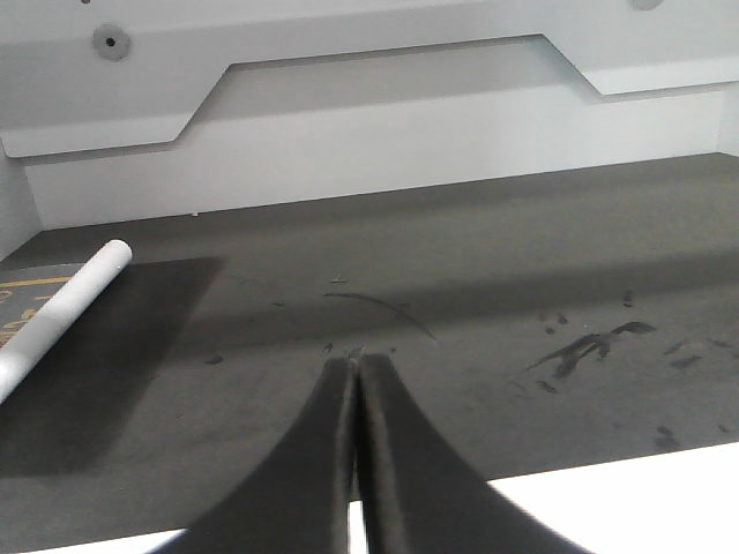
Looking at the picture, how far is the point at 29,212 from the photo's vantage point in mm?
948

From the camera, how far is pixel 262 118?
951 millimetres

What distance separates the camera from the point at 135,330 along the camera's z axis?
59.0 cm

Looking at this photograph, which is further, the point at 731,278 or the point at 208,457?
the point at 731,278

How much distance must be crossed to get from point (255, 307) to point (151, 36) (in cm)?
50.0

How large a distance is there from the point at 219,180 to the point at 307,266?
0.35 m

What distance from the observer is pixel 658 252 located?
2.162 ft

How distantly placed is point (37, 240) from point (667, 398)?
0.91 m

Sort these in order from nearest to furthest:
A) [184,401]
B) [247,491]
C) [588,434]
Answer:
[247,491]
[588,434]
[184,401]

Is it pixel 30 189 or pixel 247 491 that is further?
pixel 30 189

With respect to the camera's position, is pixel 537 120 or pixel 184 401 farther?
pixel 537 120

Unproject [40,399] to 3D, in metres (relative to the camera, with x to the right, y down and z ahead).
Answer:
(-0.263, 0.124, 0.483)

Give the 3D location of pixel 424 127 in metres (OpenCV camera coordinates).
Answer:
(0.120, -0.216, 0.987)

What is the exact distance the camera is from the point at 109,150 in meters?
0.94

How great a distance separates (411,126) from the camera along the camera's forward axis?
0.98 meters

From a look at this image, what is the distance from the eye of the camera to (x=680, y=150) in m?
1.06

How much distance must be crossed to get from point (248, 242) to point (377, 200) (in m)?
0.25

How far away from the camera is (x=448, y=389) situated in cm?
44.4

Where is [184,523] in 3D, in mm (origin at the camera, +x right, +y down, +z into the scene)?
(-102, 162, 344)

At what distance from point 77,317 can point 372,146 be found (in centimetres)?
55.4

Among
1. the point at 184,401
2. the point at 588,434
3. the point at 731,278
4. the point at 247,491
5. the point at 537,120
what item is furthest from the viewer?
the point at 537,120

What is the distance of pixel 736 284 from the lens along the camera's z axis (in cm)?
56.6

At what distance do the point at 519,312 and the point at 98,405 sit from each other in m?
0.38
